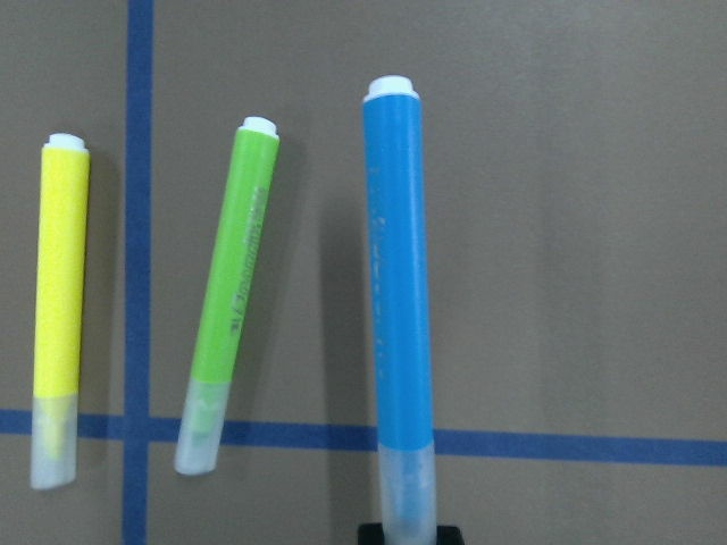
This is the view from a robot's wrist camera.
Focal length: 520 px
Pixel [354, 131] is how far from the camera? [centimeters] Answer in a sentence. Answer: Along the camera's viewing axis, pixel [354, 131] is 19.8 cm out.
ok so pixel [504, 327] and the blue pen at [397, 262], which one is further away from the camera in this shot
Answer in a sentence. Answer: Between pixel [504, 327] and the blue pen at [397, 262], the greater distance from the camera belongs to pixel [504, 327].
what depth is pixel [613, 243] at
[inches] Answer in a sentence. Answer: Pixel [613, 243] has a depth from the camera of 7.7 in.
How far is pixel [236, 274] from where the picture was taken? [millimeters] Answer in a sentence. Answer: From the lens, pixel [236, 274] is about 191 mm away.
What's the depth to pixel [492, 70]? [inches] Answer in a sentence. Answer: Pixel [492, 70] appears at a camera distance of 7.7 in.
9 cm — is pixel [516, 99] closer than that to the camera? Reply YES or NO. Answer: NO
